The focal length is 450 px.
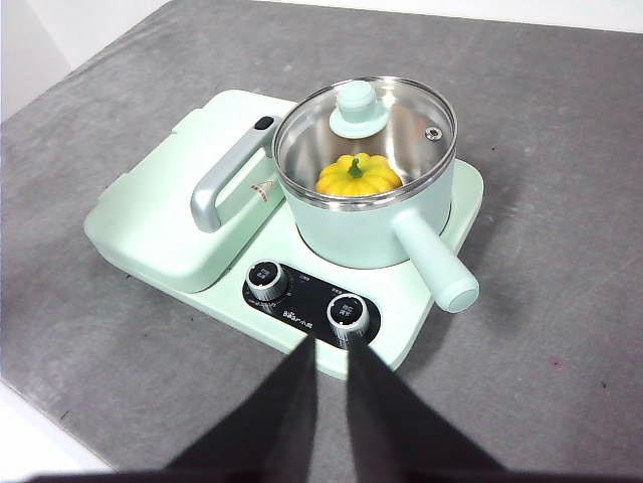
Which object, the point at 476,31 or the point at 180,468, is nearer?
the point at 180,468

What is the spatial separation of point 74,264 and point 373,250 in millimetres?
385

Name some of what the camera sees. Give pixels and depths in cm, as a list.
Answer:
- lid (367,126): 35.0 cm
- small steamer (372,236): 36.6 cm
- pumpkin (359,177): 39.5 cm

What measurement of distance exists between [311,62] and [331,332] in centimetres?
51.9

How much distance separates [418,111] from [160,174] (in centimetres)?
27.6

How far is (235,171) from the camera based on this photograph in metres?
0.422

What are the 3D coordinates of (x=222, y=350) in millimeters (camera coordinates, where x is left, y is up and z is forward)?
(104, -108, 443)

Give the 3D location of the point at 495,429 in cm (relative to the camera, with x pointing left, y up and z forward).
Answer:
(-13.1, -14.9, 35.8)

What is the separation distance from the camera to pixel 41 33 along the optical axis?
4.567 ft

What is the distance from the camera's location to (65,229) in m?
0.592

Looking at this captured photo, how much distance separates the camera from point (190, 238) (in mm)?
418

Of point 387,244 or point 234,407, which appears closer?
point 387,244

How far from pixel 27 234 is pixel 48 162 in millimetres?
149

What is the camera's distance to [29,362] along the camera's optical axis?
47.3cm

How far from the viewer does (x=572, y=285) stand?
0.421m

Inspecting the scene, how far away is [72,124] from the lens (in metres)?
0.749

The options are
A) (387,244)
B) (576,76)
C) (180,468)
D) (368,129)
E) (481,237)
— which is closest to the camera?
(180,468)

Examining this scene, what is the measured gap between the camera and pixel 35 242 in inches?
23.13
